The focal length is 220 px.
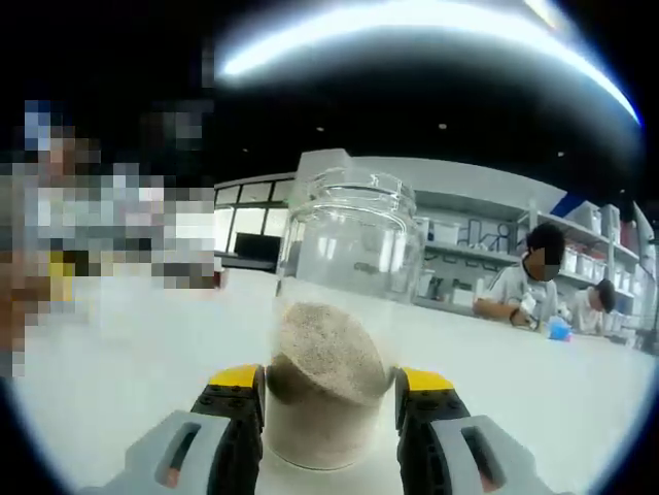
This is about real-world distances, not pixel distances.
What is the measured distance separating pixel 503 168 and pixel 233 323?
10.830 feet

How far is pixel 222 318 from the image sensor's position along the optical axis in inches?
13.59

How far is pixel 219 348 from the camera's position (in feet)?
0.77

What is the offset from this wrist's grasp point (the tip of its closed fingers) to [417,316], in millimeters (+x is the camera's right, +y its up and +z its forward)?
(304, -123, 602)

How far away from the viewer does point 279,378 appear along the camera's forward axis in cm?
8.9

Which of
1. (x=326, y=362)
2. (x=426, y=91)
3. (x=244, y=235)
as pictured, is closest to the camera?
(x=326, y=362)

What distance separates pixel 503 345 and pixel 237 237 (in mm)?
4497

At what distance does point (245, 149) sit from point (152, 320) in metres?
3.83

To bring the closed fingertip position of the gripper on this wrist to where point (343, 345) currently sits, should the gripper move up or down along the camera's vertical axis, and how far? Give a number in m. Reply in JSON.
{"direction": "up", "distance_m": 0.024}

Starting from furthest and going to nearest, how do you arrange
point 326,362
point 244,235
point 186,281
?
point 244,235 > point 186,281 > point 326,362

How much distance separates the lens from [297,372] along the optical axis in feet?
0.27

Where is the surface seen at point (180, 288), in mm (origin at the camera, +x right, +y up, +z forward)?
(-372, -54, 456)

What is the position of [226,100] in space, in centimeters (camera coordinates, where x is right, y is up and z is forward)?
(-132.0, 211.4, 195.9)

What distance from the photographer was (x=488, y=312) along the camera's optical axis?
852 millimetres

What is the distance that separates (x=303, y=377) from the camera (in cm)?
8.1

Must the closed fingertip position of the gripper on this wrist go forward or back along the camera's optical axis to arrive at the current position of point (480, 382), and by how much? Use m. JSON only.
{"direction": "forward", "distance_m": 0.098}

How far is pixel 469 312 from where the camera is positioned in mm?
1602

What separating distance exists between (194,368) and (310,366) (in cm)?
16.6

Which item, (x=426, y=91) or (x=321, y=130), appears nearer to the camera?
(x=426, y=91)

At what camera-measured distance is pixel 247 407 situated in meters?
0.07

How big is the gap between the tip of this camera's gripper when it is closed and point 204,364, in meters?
0.16

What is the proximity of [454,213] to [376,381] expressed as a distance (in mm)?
2803

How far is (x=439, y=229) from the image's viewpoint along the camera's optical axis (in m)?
1.96

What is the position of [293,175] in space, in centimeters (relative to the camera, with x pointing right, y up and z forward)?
(-68.2, 173.3, 390.7)

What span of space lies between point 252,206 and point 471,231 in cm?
402.2

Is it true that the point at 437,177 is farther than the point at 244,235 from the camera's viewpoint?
No

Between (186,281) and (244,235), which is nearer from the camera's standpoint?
(186,281)
